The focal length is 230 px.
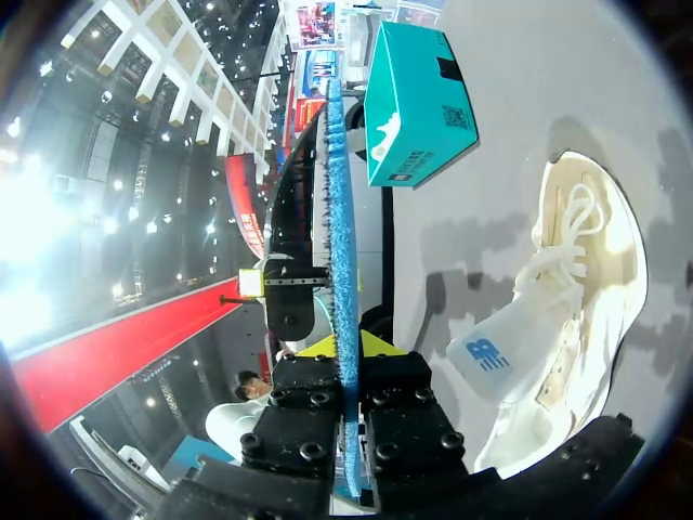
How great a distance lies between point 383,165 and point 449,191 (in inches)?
5.95

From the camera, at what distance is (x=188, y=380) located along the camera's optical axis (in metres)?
3.964

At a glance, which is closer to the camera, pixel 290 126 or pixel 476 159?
pixel 476 159

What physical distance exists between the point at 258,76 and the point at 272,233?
6.700 m

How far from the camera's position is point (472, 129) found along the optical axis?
11.91 inches

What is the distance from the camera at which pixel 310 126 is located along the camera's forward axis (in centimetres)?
253.3

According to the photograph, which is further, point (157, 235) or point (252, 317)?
point (252, 317)

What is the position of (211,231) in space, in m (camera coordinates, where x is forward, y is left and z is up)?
(5.469, 3.838, 0.496)

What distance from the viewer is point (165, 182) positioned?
12.020ft

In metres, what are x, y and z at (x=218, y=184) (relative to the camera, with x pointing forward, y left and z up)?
(5.495, 3.740, 1.813)

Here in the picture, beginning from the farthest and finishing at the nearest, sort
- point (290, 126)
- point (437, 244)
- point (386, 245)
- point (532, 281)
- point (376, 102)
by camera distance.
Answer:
point (290, 126)
point (386, 245)
point (376, 102)
point (437, 244)
point (532, 281)

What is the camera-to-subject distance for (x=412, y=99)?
0.296 meters

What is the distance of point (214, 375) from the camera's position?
5.049 m

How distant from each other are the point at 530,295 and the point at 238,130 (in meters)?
7.574

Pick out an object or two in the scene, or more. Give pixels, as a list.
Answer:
- insole (337, 195)

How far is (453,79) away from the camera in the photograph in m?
0.301

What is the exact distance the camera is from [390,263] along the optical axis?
8.718 feet

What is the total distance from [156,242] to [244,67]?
6.140 metres
